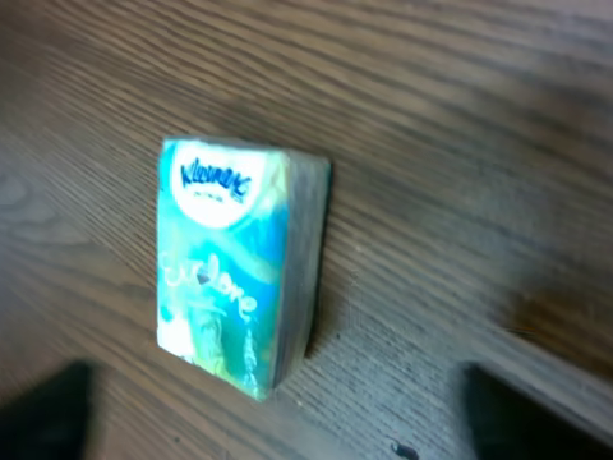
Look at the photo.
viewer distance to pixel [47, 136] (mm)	212
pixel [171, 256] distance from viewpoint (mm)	134
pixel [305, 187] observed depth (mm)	120
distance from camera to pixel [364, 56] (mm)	121
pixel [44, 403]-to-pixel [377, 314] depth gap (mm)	62
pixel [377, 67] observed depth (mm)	119
